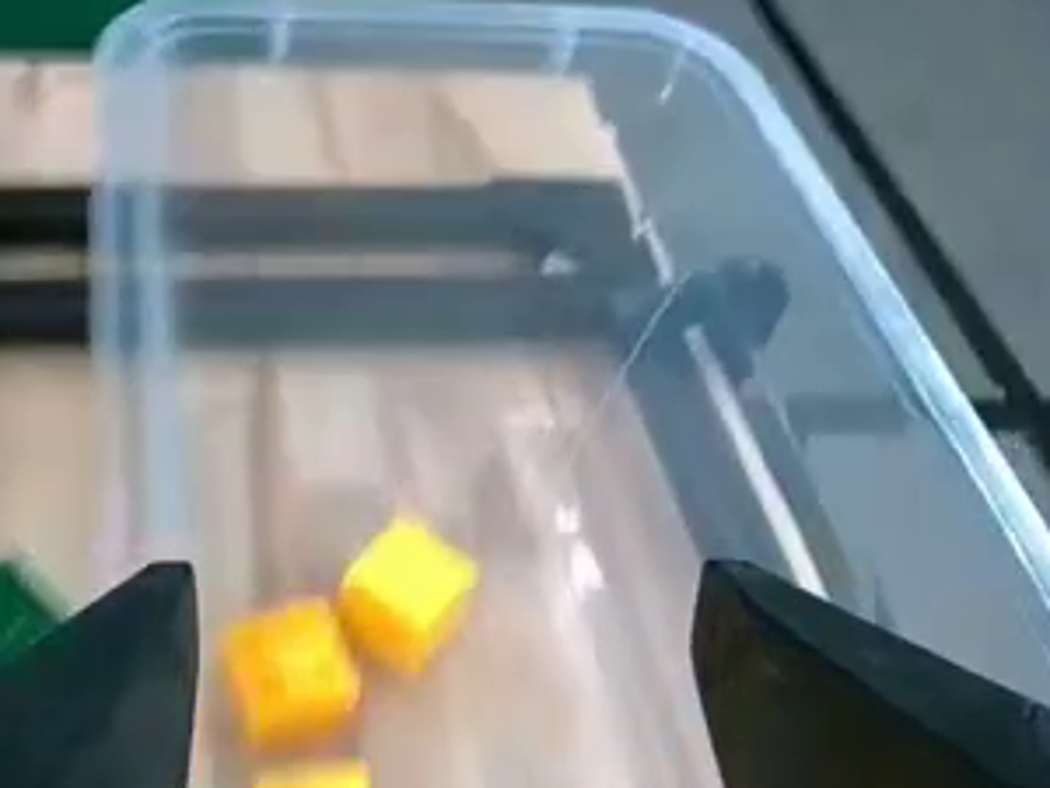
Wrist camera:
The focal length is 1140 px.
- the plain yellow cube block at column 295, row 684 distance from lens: 13 in.
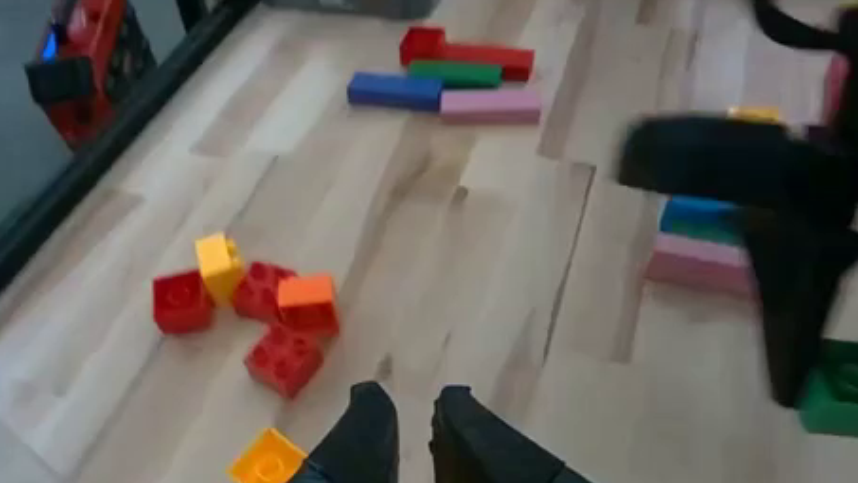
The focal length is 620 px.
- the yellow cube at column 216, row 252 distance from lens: 15 in.
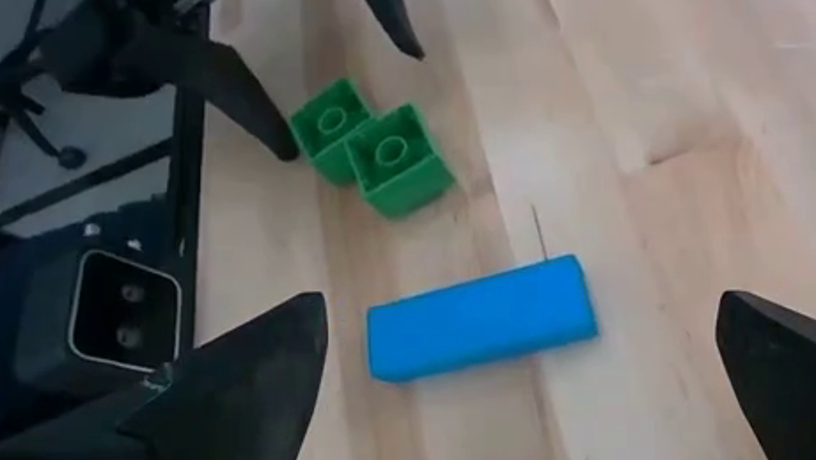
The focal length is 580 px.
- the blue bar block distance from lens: 7 in.
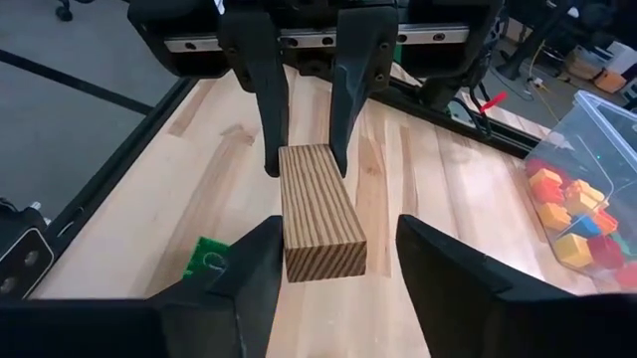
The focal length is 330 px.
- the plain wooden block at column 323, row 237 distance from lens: 4 in.
